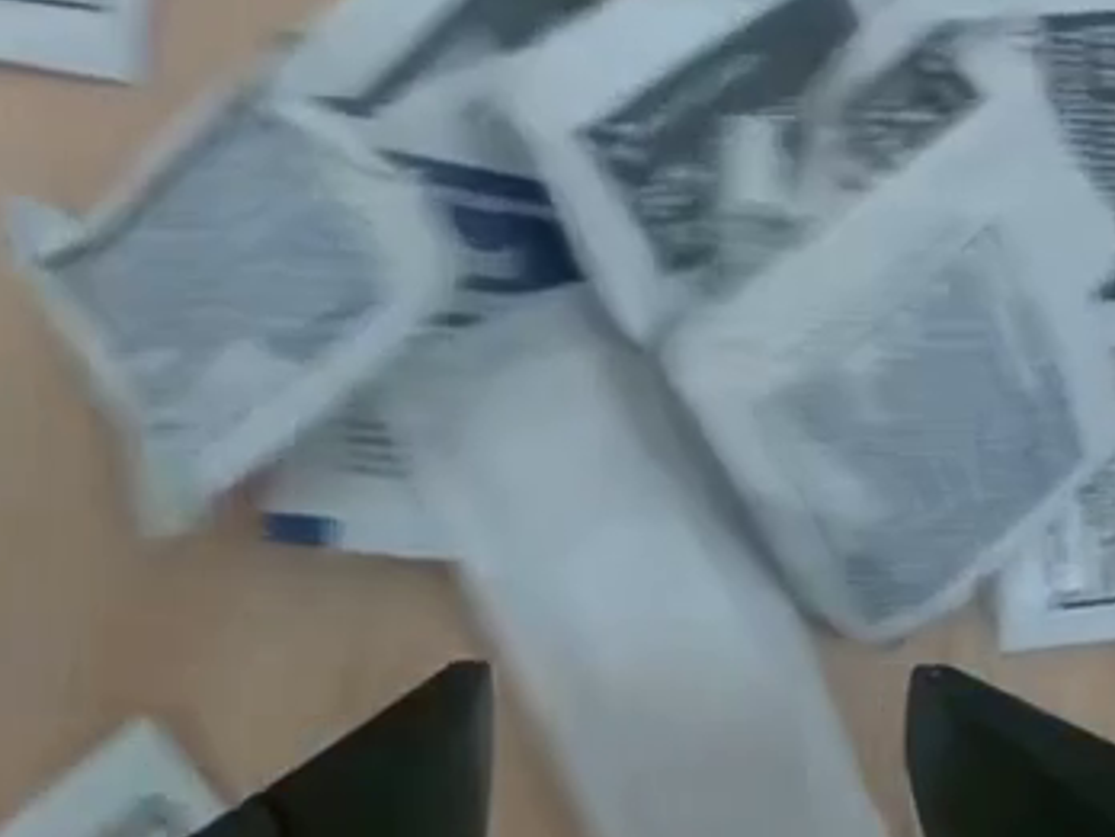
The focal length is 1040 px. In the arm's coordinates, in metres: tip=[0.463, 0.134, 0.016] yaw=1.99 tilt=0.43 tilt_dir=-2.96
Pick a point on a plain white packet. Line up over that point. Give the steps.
Plain white packet: pixel (648, 633)
Spot straight below the gripper: (673, 685)
Gap right in the picture ~ -0.003 m
Gap up in the picture ~ 0.007 m
Picture right, in the arm's axes = (cos(yaw), sin(yaw)) = (cos(1.99), sin(1.99)) = (-0.407, 0.913)
Picture up, in the arm's axes = (-sin(yaw), cos(yaw)) = (-0.913, -0.407)
Move = gap right * picture right + gap up * picture up = -0.003 * (-0.407, 0.913) + 0.007 * (-0.913, -0.407) = (-0.005, -0.006) m
Goal = tip + move = (0.463, 0.134) + (-0.005, -0.006) = (0.458, 0.128) m
Distance to move = sqrt((-0.005)**2 + (-0.006)**2) = 0.008 m
Lined up before moving (within 0.02 m)? 0.008 < 0.02, so yes
